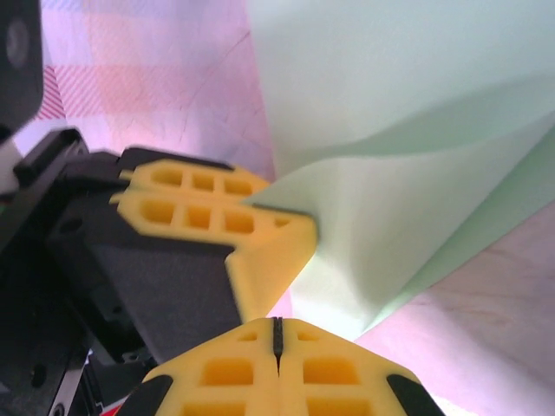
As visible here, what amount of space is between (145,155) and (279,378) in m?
0.091

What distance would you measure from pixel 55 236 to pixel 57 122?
60.2 cm

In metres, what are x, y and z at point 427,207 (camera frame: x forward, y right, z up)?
(0.087, 0.039, 0.000)

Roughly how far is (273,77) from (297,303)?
0.091m

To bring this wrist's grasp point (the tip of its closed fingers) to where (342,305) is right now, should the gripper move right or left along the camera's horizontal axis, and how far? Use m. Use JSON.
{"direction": "right", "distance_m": 0.024}

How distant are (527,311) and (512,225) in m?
0.020

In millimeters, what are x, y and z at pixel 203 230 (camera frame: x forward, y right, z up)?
(96, -20, -6)

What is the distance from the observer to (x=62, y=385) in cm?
9.9

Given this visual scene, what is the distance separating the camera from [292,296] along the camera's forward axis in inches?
5.78

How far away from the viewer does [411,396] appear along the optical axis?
0.056m

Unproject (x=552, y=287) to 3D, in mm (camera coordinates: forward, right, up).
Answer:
(70, 58, -16)

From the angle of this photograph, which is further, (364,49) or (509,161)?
(364,49)

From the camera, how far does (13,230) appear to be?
0.272ft

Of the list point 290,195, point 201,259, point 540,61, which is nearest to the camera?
point 540,61

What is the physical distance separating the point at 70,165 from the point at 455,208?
4.47 inches

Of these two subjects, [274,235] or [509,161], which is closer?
[509,161]

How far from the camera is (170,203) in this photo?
0.337 ft

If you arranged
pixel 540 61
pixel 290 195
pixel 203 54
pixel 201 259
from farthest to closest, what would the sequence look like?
1. pixel 203 54
2. pixel 290 195
3. pixel 201 259
4. pixel 540 61

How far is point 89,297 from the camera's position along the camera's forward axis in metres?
0.100

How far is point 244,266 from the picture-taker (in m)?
0.093

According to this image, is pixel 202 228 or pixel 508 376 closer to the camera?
pixel 508 376

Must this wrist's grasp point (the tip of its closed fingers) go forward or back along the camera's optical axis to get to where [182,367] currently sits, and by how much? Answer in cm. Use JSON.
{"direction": "back", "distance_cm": 2.8}

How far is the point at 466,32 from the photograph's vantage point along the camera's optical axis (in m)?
0.071

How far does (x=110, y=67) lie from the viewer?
28.2cm

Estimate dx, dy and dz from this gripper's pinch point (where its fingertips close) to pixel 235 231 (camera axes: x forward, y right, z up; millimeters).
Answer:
(17, -14, 28)

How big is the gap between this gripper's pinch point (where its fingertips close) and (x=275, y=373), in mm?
30

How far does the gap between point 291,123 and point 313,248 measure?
45 mm
